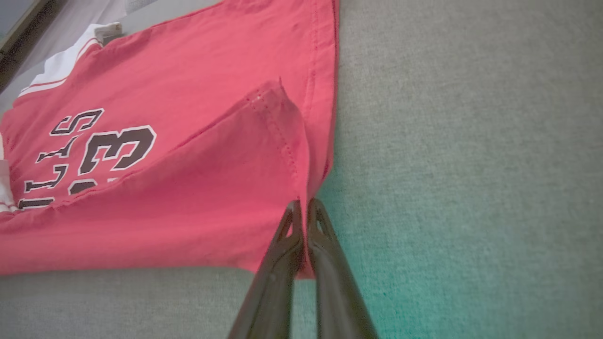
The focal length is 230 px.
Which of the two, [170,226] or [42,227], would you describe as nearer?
[170,226]

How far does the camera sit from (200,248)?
13.3 cm

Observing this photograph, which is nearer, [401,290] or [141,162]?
[401,290]

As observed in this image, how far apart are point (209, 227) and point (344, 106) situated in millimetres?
110

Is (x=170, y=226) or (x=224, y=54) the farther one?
(x=224, y=54)

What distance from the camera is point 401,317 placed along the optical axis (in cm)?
10.7

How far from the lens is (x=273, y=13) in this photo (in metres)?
0.191

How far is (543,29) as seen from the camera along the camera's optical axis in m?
0.130

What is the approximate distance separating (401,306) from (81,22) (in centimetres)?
249.8

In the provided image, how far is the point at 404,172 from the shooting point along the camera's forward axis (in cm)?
12.4

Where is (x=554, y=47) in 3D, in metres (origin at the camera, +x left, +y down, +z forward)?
(-0.147, -0.082, 0.124)

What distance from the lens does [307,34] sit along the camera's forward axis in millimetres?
170

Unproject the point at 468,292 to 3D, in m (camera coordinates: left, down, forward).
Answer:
(-0.074, 0.046, 0.101)

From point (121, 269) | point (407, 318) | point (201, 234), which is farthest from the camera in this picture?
point (121, 269)

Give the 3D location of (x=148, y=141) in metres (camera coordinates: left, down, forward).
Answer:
(0.117, -0.035, 0.175)

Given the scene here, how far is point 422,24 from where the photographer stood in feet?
0.499

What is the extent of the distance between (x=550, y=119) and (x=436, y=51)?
73mm

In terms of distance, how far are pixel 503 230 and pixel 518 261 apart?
0.014 m

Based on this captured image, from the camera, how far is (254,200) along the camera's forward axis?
5.13 inches

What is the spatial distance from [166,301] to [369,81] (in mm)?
188

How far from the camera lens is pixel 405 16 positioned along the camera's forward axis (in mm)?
158

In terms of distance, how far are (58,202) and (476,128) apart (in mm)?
275

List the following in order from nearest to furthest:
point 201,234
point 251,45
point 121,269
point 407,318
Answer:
point 407,318, point 201,234, point 121,269, point 251,45
